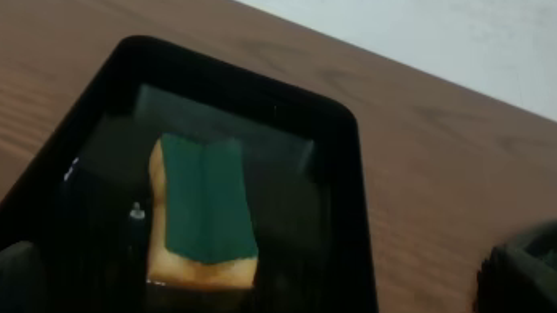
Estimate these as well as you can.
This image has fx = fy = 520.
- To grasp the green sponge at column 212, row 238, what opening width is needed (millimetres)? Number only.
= 46
